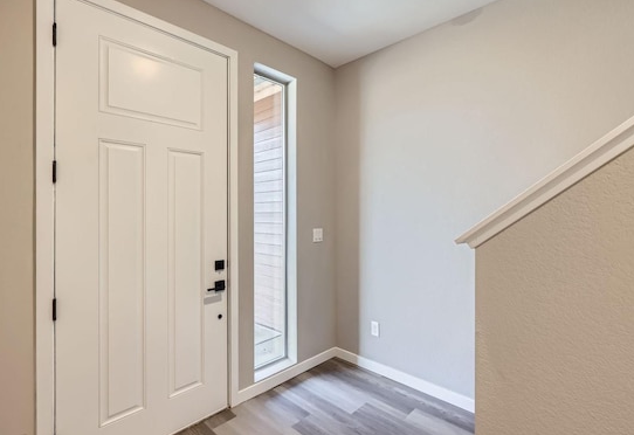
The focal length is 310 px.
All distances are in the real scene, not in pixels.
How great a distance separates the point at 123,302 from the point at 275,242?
1194 millimetres

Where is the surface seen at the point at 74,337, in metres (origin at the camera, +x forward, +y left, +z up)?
(1.59, 1.15, -0.58)

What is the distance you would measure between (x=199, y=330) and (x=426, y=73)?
2341mm

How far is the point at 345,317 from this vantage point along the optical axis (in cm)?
278

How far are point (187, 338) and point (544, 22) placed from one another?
2.82 metres

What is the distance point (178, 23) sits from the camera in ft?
6.25

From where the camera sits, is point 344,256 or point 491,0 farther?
point 344,256

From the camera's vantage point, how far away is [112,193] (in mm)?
1689

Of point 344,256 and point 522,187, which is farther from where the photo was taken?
point 344,256

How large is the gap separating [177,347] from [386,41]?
257 cm

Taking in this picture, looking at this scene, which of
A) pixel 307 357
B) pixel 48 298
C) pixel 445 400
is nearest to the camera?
pixel 48 298

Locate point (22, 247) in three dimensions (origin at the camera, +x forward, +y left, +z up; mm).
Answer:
(1464, 1278, -130)

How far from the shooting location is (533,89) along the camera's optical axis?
1.75 m

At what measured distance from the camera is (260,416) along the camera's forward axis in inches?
80.3

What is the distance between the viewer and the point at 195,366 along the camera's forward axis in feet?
6.51

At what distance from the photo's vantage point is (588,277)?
30.0 inches

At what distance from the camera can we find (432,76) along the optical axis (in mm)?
2189

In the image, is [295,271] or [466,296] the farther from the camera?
[295,271]

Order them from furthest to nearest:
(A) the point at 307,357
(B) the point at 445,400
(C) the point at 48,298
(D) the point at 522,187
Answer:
(A) the point at 307,357 → (B) the point at 445,400 → (D) the point at 522,187 → (C) the point at 48,298

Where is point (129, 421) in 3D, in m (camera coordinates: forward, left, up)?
(1.75, 1.00, -1.09)

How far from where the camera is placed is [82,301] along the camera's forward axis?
1607 mm

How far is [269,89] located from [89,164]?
4.89 ft

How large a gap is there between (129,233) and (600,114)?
8.50ft
